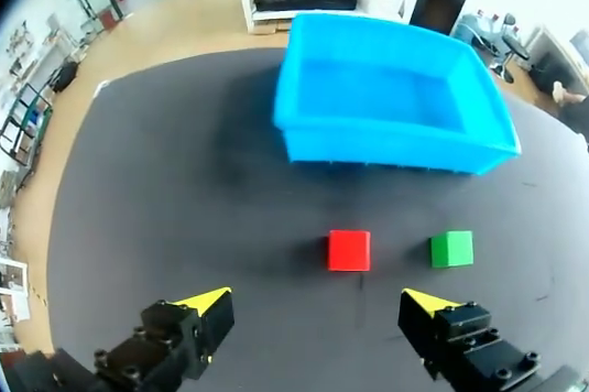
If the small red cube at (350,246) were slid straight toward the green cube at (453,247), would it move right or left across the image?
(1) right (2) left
1
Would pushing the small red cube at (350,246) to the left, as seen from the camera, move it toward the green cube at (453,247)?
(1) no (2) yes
1
